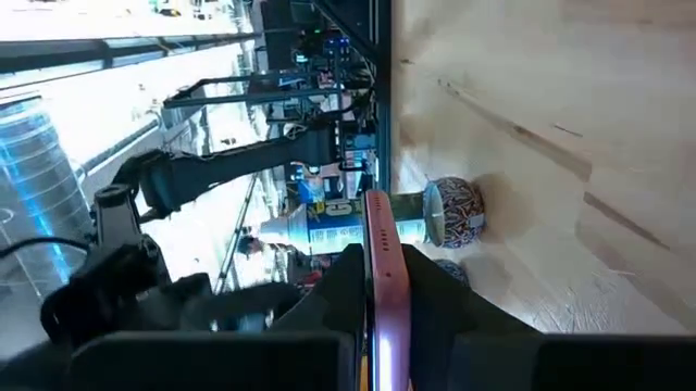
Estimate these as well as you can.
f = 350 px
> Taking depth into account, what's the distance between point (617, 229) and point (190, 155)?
Roughly 50 cm in a straight line.
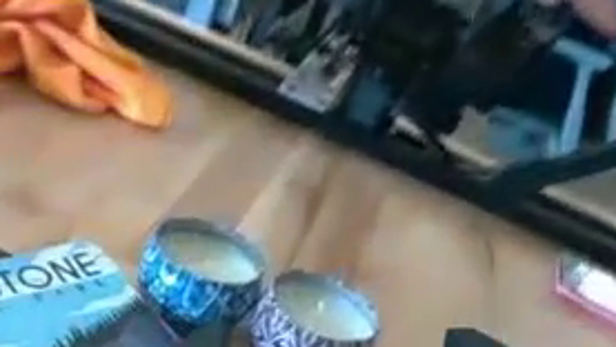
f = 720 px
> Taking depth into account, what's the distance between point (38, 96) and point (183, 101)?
Roughly 14 cm in a straight line.
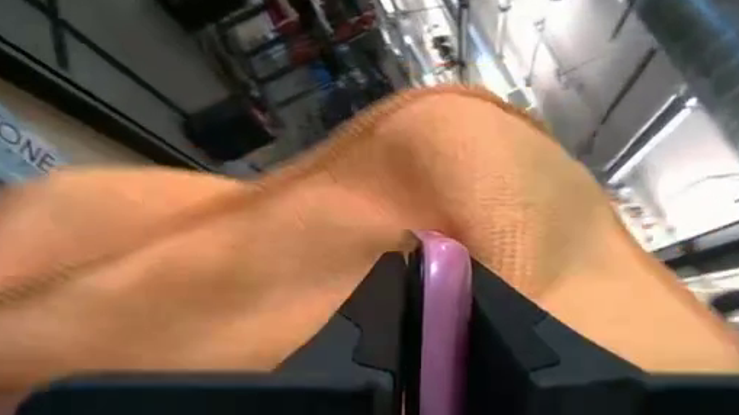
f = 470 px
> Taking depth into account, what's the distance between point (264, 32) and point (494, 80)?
Roughly 240 cm in a straight line.
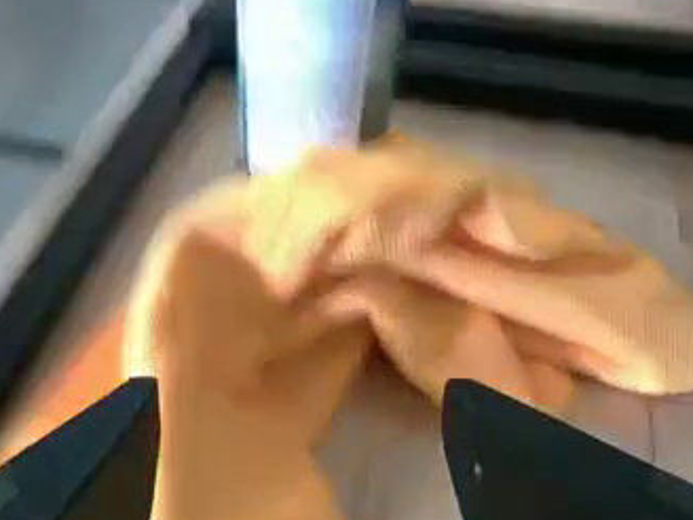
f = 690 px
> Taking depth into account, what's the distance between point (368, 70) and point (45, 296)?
Roughly 14 cm in a straight line.
